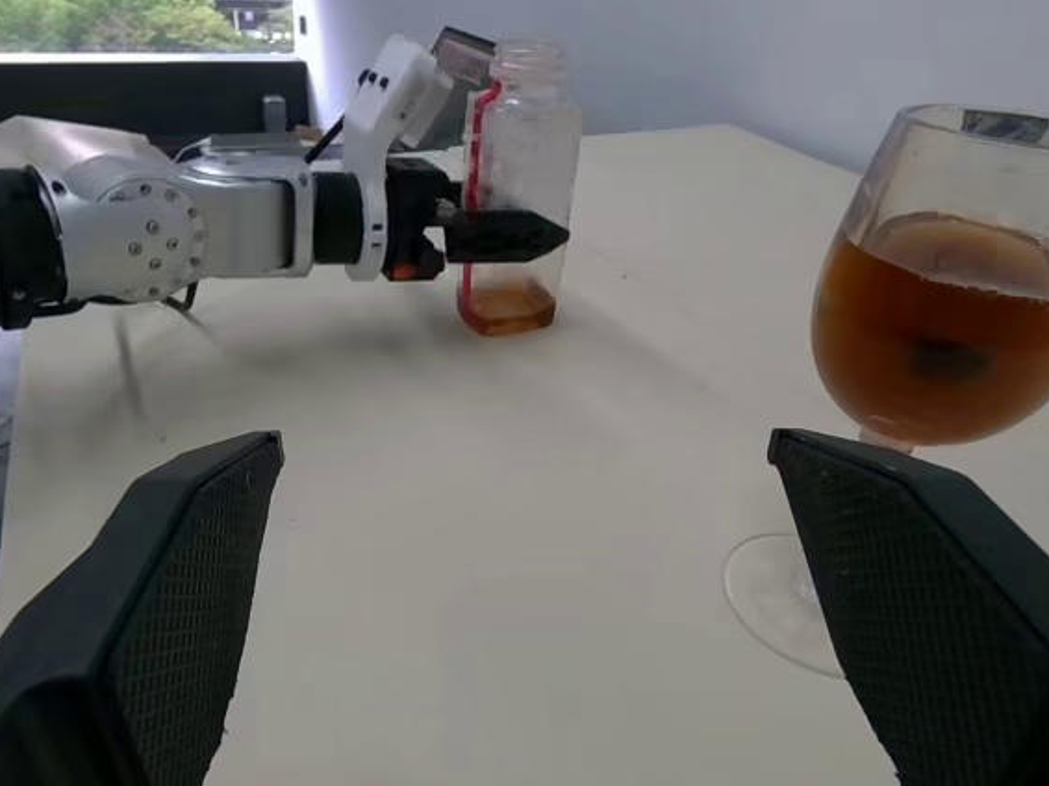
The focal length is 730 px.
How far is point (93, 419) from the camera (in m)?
0.372
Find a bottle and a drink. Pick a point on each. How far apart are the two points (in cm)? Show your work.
Bottle: pixel (523, 121), depth ≈ 37.8 cm
Drink: pixel (935, 316), depth ≈ 19.1 cm
Difference across the image ≈ 14.9 cm
Depth difference = 37.8 − 19.1 = 18.7 cm
Total distance = √(difference across the image² + depth difference²) = √(14.9² + 18.7²) = 23.9 cm
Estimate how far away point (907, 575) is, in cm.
7.4
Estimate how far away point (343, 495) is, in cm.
33.4
